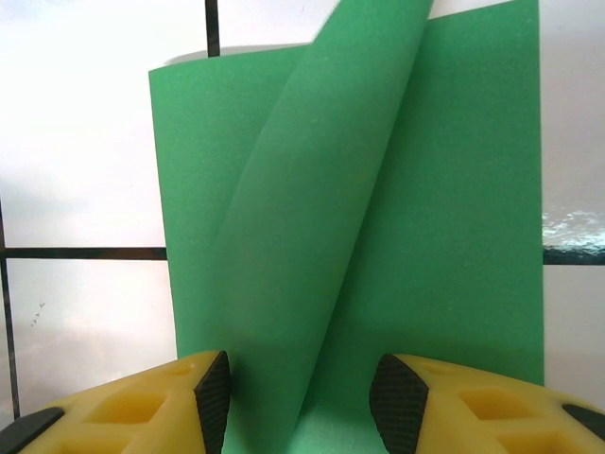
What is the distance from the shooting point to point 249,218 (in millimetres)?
86

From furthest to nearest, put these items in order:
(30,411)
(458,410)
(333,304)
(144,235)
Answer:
1. (30,411)
2. (144,235)
3. (333,304)
4. (458,410)

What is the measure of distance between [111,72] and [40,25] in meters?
0.03

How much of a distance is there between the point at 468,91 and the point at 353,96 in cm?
2.2

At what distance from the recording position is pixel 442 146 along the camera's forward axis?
0.07 m

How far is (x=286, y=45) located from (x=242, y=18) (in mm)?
14

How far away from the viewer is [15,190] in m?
0.12

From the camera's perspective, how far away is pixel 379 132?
2.96 inches

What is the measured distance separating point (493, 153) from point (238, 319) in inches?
2.60

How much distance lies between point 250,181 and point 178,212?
0.083ft

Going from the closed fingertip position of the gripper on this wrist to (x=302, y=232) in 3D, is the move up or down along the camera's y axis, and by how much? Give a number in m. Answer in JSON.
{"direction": "up", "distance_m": 0.034}

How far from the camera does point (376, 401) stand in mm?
80

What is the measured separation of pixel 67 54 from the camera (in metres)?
0.11

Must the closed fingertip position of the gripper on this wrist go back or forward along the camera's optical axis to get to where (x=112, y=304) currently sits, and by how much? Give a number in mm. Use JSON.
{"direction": "forward", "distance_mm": 17}

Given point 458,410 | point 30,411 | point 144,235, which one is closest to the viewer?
point 458,410

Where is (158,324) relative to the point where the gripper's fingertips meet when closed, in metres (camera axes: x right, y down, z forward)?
(-0.043, -0.008, 0.012)

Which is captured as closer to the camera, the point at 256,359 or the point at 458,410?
the point at 458,410

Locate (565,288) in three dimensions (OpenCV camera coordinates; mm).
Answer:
(49, 11, 69)

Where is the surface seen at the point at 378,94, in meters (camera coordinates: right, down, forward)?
(0.015, -0.027, 0.074)

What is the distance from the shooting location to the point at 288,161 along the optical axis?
8.1cm

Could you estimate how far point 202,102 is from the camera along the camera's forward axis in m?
0.09

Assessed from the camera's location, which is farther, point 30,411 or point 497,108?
point 30,411

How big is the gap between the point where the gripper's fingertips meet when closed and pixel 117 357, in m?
0.06

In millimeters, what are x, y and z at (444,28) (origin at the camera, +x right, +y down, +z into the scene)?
(27, -38, 70)

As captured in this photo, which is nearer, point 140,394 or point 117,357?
point 140,394

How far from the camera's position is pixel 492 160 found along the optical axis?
70 mm

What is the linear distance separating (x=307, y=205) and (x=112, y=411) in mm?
55
